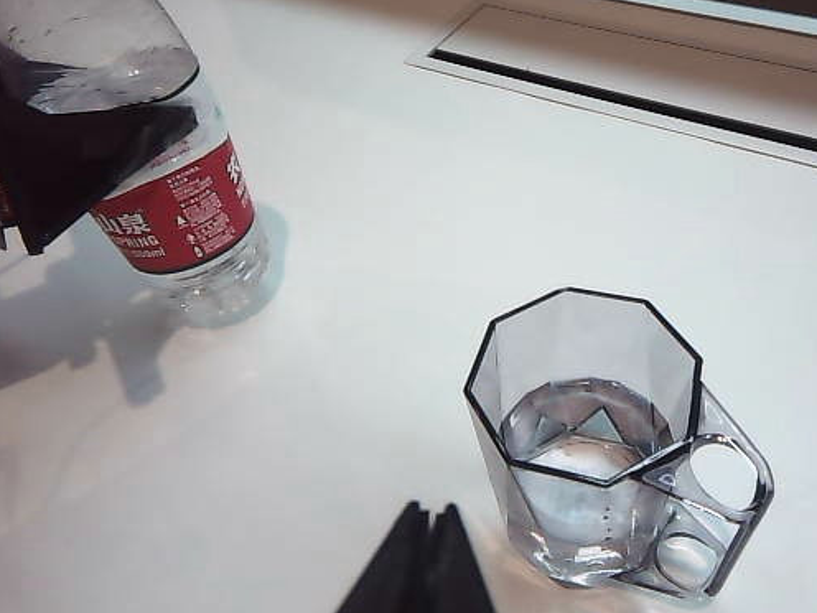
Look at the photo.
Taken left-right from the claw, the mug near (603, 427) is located 49 millimeters to the right.
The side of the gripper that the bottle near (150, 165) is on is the left.
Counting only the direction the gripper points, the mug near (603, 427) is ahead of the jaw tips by 179 millimeters.
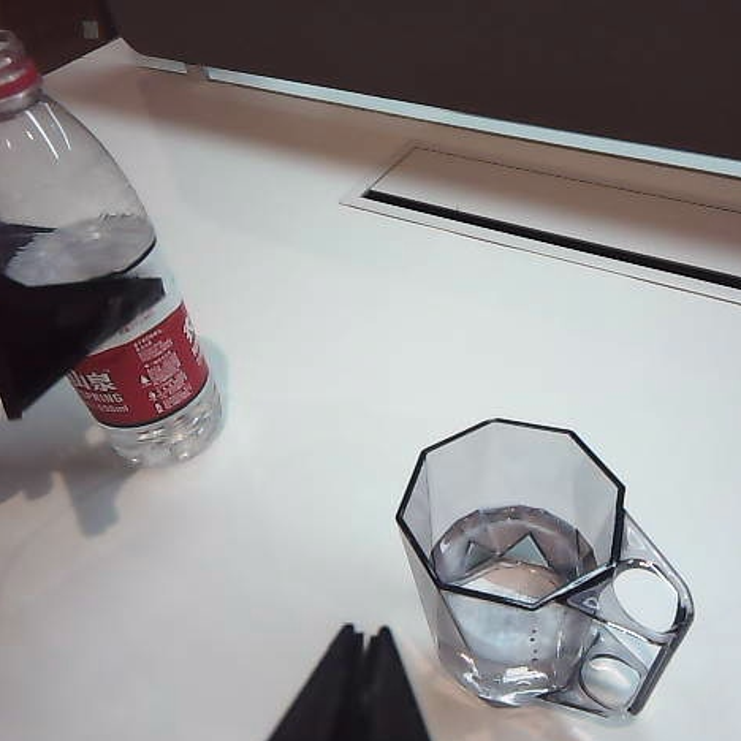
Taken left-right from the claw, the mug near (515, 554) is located 42 millimeters to the right.
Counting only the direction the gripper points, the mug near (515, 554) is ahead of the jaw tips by 182 millimeters.
